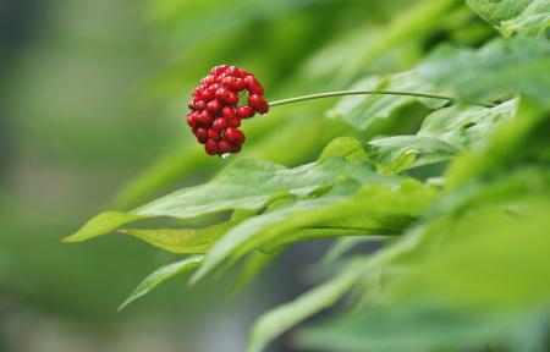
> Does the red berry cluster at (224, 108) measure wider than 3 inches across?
nope
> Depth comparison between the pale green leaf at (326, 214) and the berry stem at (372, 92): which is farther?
the berry stem
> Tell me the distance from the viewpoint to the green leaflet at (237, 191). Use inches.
approx. 22.7 inches
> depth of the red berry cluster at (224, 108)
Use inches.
approx. 26.7 inches
